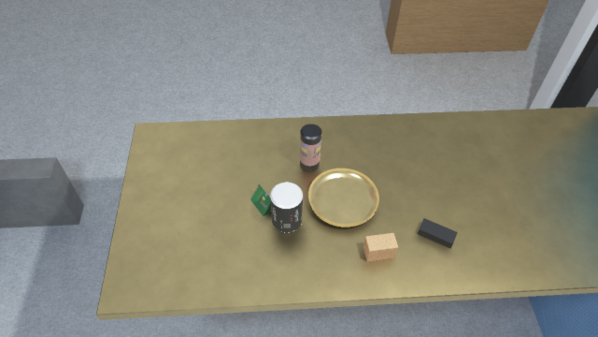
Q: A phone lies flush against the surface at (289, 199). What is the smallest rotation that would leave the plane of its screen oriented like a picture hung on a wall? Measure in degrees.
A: 89°
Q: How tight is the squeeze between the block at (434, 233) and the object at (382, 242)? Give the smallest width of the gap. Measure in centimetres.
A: 7 centimeters
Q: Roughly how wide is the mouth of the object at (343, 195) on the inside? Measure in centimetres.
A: 17 centimeters
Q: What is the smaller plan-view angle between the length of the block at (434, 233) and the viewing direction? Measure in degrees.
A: 63°
